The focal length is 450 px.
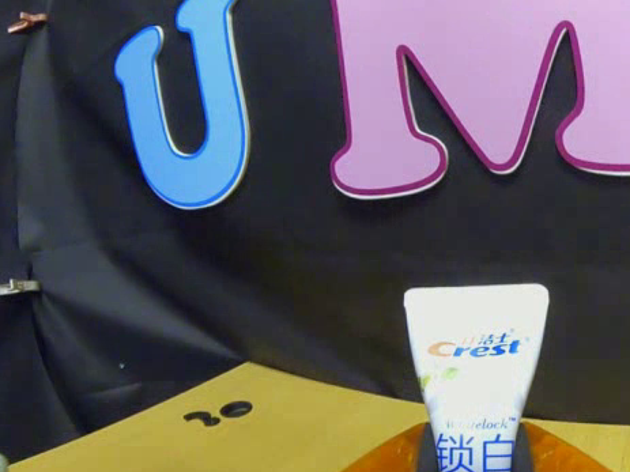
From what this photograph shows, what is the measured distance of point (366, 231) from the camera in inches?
17.34

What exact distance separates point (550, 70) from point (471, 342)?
0.257 m

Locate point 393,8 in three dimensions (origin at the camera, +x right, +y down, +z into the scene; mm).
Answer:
(53, -225, 333)

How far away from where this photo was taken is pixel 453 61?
0.314m

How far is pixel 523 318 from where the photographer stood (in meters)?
0.132

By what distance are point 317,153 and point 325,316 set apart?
254mm

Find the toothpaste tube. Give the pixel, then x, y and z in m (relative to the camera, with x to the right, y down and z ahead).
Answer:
[475, 395], at (0.047, 0.058, 0.123)

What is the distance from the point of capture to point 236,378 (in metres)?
0.785

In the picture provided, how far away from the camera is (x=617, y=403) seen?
1.124 feet

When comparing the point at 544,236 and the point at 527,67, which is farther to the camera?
the point at 544,236

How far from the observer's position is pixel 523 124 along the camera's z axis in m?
0.293

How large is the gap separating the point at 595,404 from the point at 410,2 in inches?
19.43

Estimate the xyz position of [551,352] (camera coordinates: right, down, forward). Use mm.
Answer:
(224, 135, 368)

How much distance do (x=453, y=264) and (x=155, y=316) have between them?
2.260 feet

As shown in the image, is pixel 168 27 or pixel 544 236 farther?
pixel 168 27

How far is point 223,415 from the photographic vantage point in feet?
2.109

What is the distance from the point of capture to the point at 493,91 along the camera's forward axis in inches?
11.85

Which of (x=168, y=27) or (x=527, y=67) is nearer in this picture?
(x=527, y=67)
